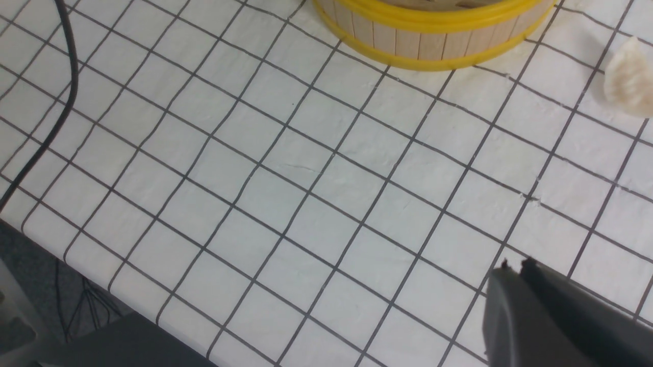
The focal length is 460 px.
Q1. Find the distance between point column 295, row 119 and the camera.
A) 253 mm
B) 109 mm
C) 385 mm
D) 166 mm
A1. C)

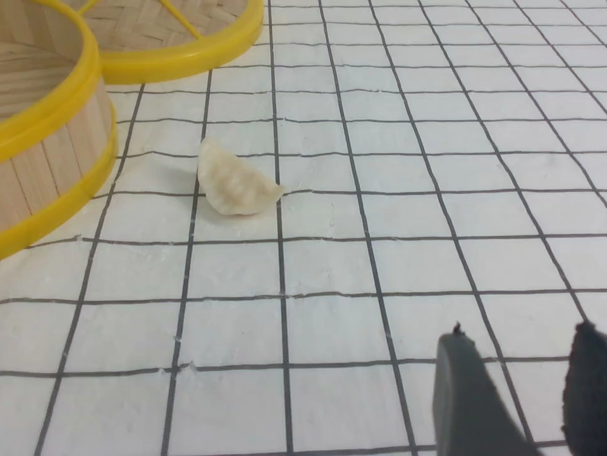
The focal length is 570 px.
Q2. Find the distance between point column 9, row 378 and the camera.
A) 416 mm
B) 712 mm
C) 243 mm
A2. C)

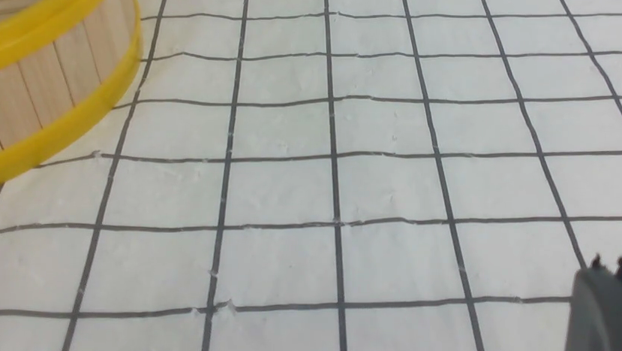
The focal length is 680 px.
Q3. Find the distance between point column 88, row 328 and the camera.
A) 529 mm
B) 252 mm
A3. B)

